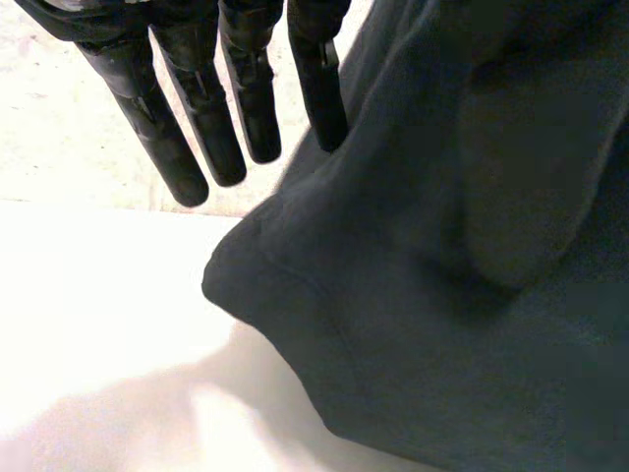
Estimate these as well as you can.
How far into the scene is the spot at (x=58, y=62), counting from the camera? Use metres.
0.497 m
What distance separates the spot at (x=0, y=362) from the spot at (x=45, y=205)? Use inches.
15.5 in
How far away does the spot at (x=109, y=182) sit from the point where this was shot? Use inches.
22.0 in
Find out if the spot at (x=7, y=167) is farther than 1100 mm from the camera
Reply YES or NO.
NO
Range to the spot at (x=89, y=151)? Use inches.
21.2 in
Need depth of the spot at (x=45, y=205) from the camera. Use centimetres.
52.3 cm
